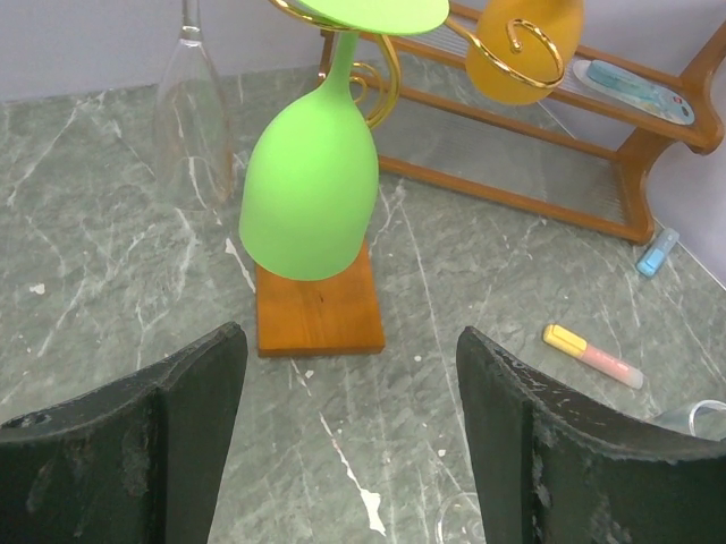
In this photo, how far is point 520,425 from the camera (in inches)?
3.41

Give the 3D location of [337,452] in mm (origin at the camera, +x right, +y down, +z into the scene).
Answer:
(-22, 157, 423)

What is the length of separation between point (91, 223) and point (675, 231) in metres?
0.758

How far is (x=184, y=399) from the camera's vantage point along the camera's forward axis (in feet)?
0.326

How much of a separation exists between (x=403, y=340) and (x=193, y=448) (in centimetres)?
40.8

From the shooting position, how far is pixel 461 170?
682mm

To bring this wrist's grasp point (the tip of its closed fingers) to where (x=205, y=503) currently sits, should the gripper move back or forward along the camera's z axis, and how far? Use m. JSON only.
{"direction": "back", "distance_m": 0.035}

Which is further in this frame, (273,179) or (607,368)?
(607,368)

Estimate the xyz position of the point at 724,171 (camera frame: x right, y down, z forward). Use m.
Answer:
(0.511, -0.142, 0.676)

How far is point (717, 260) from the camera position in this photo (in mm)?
719

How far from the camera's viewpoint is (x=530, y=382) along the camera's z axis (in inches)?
3.87

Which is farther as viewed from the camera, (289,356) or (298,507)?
(289,356)

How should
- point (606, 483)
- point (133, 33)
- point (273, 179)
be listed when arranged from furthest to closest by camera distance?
point (133, 33), point (273, 179), point (606, 483)

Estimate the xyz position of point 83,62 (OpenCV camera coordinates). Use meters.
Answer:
(-0.332, -0.249, 0.584)

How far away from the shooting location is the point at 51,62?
56.7 cm

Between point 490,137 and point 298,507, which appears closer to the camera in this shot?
point 298,507

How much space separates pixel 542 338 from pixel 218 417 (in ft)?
1.591

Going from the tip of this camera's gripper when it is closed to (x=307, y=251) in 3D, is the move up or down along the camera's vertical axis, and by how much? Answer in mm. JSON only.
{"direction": "up", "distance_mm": 31}

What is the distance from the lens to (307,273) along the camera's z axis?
0.990 ft

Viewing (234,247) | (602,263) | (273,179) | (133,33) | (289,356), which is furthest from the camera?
(602,263)

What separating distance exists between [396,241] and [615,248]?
319 mm

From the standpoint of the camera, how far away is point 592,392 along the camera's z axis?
52.0 centimetres

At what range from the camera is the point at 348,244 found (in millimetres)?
301

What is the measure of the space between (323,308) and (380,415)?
11.5 centimetres

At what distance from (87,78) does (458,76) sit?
0.540m

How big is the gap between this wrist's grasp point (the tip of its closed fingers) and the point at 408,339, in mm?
364

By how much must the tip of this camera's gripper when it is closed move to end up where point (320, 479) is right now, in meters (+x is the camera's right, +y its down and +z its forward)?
(-0.032, 0.155, 0.258)
